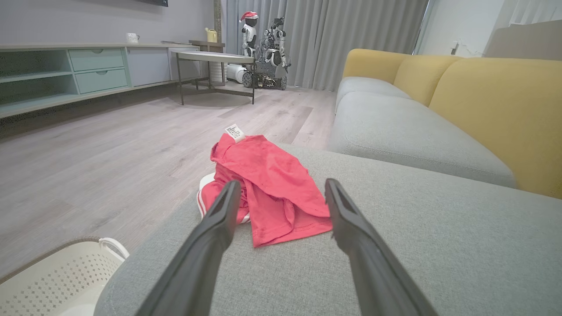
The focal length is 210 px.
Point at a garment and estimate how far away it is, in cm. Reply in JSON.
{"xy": [268, 188], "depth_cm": 31.4}
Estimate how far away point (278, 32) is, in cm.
314.1
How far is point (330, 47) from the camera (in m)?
3.410
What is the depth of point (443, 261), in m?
0.259
